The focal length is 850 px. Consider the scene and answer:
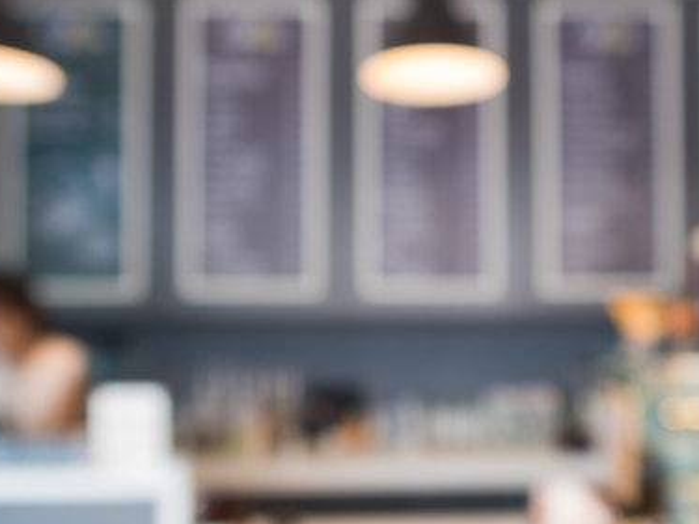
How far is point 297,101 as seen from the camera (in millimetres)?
3446

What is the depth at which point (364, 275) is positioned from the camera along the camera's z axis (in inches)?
134

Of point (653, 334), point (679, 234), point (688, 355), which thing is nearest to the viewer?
point (688, 355)

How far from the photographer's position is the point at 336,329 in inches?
149

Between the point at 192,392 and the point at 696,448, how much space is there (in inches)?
94.8

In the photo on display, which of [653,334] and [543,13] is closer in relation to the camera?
[653,334]

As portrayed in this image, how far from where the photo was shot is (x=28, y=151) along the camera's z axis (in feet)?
11.5

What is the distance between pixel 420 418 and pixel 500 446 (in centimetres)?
36

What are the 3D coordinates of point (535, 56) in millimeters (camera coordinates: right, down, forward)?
(752, -830, 3367)

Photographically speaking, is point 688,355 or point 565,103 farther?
point 565,103

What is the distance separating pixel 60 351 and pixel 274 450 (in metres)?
0.94

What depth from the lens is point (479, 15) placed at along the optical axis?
339 centimetres

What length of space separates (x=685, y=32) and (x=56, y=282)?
106 inches

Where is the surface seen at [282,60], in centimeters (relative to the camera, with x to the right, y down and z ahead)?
(-27, -81, 344)

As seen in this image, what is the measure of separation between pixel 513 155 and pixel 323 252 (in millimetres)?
857

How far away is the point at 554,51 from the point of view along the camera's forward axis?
3.37m

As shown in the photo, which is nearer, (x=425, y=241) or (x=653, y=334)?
(x=653, y=334)

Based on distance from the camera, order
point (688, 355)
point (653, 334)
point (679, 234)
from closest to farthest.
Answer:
point (688, 355) → point (653, 334) → point (679, 234)

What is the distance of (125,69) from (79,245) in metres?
0.72

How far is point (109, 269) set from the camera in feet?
11.3

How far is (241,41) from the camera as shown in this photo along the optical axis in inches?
136

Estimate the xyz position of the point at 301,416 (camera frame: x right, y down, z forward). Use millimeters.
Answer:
(-199, 648, 3646)

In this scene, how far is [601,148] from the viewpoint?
3.35m
